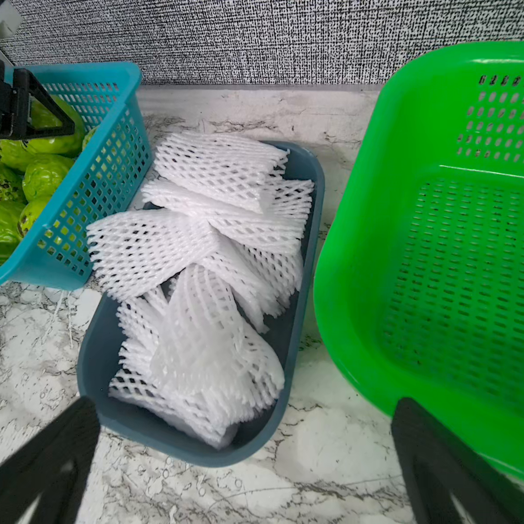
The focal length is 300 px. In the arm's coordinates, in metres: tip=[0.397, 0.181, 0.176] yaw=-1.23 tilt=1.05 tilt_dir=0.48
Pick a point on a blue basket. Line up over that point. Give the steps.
Blue basket: at (112, 163)
Where the gripper would land: (303, 438)
Error right in the picture ≈ -0.179 m
Error up in the picture ≈ 0.241 m
Picture right, in the arm's axes = (cos(yaw), sin(yaw)) = (cos(-1.23), sin(-1.23)) = (0.334, -0.942)
Picture up, in the arm's axes = (-sin(yaw), cos(yaw)) = (0.942, 0.334)
Move = error right · picture right + error up · picture up = -0.179 · (0.334, -0.942) + 0.241 · (0.942, 0.334) = (0.167, 0.249) m
Target = tip + move = (0.397, 0.181) + (0.167, 0.249) = (0.564, 0.430) m
Length of the move = √(0.167² + 0.249²) = 0.300 m
Lined up before the move (within 0.02 m)? 0.300 ≥ 0.02, so no
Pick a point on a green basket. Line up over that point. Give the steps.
Green basket: at (522, 171)
Where the gripper would land: (303, 438)
Error right in the picture ≈ 0.215 m
Error up in the picture ≈ 0.191 m
Picture right, in the arm's axes = (cos(yaw), sin(yaw)) = (cos(-1.23), sin(-1.23)) = (0.334, -0.942)
Picture up, in the arm's axes = (-sin(yaw), cos(yaw)) = (0.942, 0.334)
Move = error right · picture right + error up · picture up = 0.215 · (0.334, -0.942) + 0.191 · (0.942, 0.334) = (0.252, -0.139) m
Target = tip + move = (0.397, 0.181) + (0.252, -0.139) = (0.649, 0.042) m
Length of the move = √(0.252² + (-0.139)²) = 0.288 m
Lined up before the move (within 0.02 m)? 0.288 ≥ 0.02, so no
